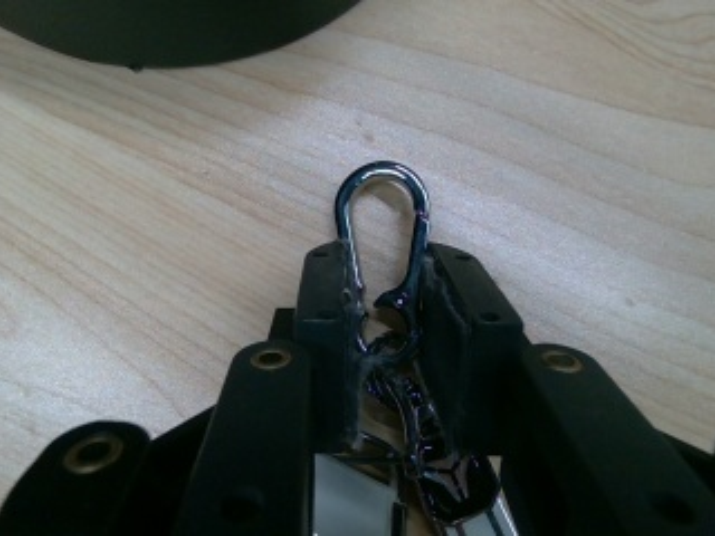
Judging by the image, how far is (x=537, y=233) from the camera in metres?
0.118

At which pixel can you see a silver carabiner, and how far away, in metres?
[383, 168], 0.115 metres

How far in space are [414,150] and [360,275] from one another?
1.50 inches

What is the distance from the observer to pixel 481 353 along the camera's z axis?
0.236 feet

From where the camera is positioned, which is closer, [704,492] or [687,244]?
[704,492]

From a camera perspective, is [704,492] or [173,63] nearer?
[704,492]

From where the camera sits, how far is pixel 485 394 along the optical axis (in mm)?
73

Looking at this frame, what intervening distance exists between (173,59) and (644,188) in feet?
0.392

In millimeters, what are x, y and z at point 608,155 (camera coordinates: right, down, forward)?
(63, -28, 123)

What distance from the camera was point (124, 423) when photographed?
6.1 centimetres

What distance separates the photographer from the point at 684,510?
0.047 metres

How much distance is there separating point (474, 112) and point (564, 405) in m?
0.083

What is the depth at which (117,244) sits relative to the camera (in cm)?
11.1

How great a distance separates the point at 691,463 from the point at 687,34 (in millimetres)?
120

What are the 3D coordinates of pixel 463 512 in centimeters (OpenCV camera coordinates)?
(1.8, 4.2, 8.3)

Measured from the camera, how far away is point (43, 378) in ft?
0.345

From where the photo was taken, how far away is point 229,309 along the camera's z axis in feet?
0.362

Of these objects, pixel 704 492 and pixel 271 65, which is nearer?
pixel 704 492
